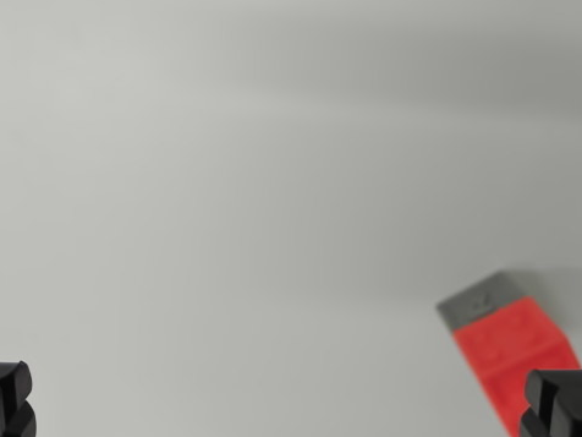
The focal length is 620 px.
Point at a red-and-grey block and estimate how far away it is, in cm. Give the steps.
Pixel: (508, 339)
Edges: (475, 374), (557, 326)
Span in the image = sqrt((557 - 475)^2 + (374 - 326)^2) = 95 px
Actual span ≈ 5.4 cm
Depth = focal length * actual span / span in the image = 620 * 5.4 / 95 = 35.2 cm
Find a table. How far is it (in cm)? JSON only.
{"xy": [196, 168], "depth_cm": 43.0}
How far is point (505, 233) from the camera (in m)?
0.443
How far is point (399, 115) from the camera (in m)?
0.420
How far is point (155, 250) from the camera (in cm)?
44.7
